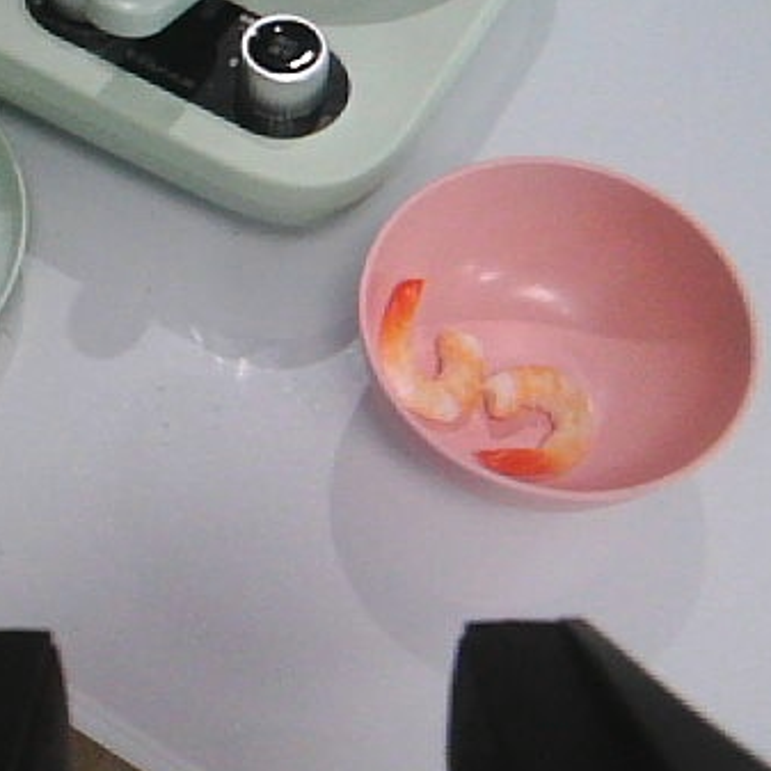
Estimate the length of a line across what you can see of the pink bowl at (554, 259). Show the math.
True span ≈ 13.1 cm
Opposite edges: (397, 213), (717, 445)
Span in pixels = √((717 - 397)² + (445 - 213)²) = 395 px
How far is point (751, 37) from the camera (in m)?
0.515
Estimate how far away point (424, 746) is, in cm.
37.6
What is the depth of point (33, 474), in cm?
41.3
